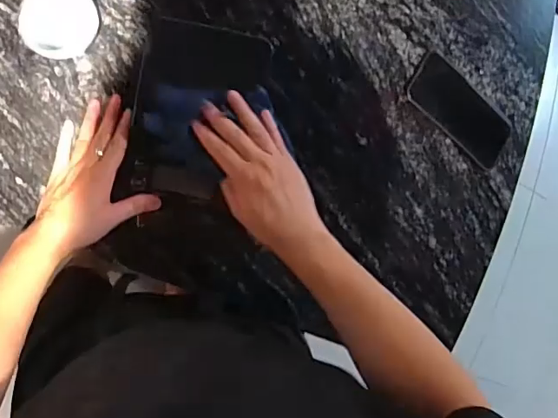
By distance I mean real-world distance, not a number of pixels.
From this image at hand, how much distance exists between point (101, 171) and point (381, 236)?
0.33 meters

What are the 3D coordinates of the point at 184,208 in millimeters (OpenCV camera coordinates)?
(-115, 0, 640)

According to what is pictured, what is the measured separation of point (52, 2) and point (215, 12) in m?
0.17

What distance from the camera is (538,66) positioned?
26.11 inches

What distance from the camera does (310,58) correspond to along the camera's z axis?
1.913ft

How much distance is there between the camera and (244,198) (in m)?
0.49

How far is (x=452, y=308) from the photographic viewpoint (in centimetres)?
66.3

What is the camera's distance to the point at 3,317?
369mm

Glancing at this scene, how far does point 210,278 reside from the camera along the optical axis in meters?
0.59

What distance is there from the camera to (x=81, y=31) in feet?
1.58

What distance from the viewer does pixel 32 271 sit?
41.9 centimetres

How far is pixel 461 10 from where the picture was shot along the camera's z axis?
2.048ft

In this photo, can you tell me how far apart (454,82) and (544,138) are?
2.514 feet

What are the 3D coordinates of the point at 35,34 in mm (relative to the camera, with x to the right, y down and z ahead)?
(-225, -178, 464)

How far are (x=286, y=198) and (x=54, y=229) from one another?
217 millimetres

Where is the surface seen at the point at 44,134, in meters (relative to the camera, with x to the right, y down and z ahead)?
(-0.244, -0.083, 0.523)
